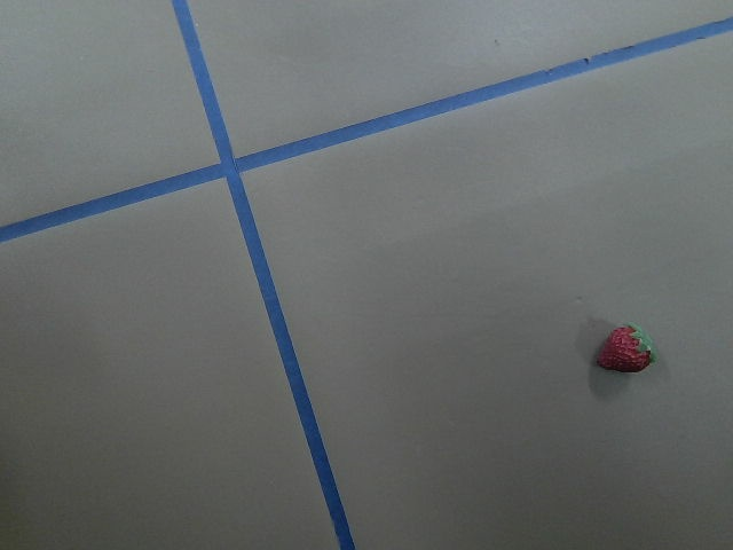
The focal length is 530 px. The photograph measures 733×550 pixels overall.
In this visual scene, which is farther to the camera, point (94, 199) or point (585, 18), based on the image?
point (585, 18)

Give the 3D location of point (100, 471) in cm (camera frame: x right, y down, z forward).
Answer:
(-17.8, 12.9, 35.4)

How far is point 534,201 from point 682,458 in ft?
0.697

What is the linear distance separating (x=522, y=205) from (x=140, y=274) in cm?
26.9

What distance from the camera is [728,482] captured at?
15.00 inches

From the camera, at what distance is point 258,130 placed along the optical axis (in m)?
0.368

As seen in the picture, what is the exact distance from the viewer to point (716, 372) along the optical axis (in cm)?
38.3

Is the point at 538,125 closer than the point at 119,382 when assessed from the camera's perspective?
No

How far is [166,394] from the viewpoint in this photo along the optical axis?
358 millimetres

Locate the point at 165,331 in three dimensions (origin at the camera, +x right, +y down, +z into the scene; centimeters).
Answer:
(-13.6, 3.6, 36.0)

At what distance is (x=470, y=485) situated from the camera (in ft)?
1.211

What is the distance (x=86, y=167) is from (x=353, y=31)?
0.206 meters

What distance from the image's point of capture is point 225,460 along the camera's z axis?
1.178ft

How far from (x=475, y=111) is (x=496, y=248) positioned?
0.098m

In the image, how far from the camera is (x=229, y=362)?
36.2 cm

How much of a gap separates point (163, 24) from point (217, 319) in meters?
0.206

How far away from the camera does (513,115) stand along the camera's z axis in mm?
380

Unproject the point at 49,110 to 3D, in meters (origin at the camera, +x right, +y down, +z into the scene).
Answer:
(-0.215, -0.114, 0.360)

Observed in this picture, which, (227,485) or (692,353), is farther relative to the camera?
(692,353)

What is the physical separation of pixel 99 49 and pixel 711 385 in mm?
491

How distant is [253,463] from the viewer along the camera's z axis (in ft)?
1.182
